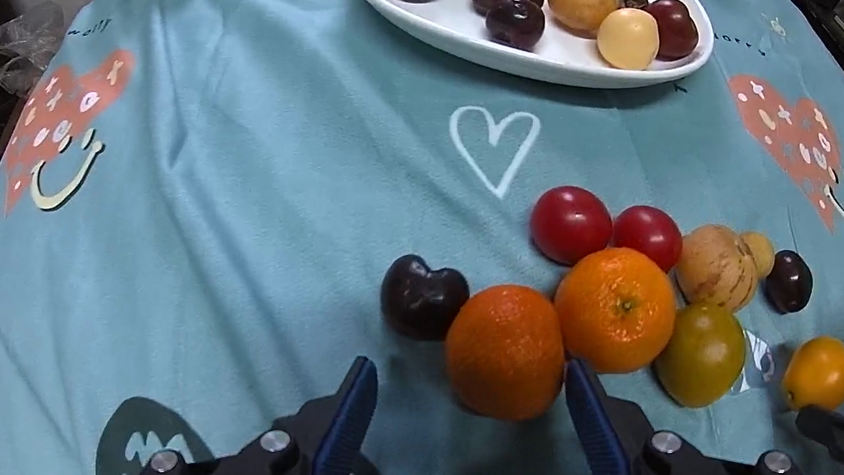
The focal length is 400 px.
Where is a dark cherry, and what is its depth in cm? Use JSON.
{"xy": [422, 301], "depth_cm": 13.4}
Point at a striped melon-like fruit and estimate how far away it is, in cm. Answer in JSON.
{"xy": [716, 268], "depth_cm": 14.1}
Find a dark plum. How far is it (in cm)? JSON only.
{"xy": [516, 21], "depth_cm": 18.7}
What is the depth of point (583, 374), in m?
0.11
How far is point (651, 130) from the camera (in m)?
0.20
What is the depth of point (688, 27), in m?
0.19
